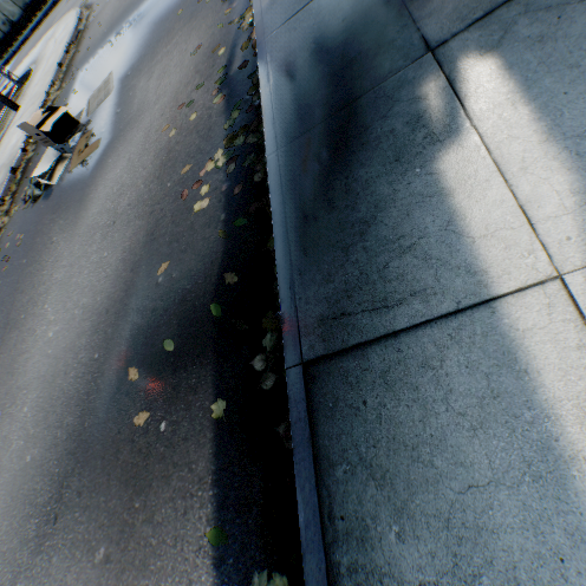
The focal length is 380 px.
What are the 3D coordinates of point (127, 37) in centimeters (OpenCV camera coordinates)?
(-393, -609, 870)

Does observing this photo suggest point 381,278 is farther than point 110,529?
No

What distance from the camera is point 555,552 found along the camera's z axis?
1331mm

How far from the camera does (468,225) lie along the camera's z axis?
1911 mm

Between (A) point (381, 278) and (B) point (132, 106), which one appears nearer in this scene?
(A) point (381, 278)

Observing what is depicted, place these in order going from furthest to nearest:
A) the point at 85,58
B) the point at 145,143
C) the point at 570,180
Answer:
the point at 85,58
the point at 145,143
the point at 570,180

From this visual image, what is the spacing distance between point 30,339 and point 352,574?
16.8 feet

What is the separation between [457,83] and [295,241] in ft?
4.73

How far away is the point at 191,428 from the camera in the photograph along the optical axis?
2834mm

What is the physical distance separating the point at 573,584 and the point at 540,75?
230 cm

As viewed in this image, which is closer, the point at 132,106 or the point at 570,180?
the point at 570,180

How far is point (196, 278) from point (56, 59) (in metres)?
13.7

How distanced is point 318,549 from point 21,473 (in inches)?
143

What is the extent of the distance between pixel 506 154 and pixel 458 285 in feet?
2.52

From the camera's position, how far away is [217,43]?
17.5 feet

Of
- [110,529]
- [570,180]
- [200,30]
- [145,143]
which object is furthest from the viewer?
[200,30]

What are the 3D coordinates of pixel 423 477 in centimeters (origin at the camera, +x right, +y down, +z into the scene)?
(56, 78, 165)

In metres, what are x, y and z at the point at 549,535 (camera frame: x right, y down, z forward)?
(0.90, 0.84, 1.35)

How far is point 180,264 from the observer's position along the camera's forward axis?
3.73 metres

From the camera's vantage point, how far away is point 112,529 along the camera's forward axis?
2.93 meters

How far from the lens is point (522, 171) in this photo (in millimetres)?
1838

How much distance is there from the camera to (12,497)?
392 cm

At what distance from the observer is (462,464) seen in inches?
62.2
